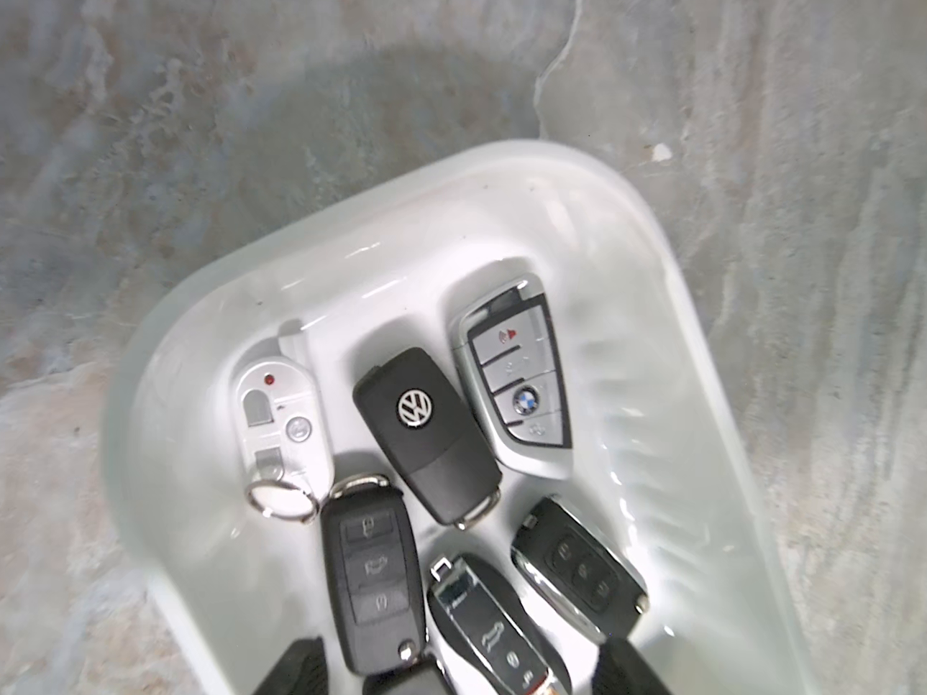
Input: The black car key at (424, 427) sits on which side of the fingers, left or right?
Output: left
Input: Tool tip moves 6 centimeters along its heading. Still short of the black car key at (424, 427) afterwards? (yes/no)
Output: yes
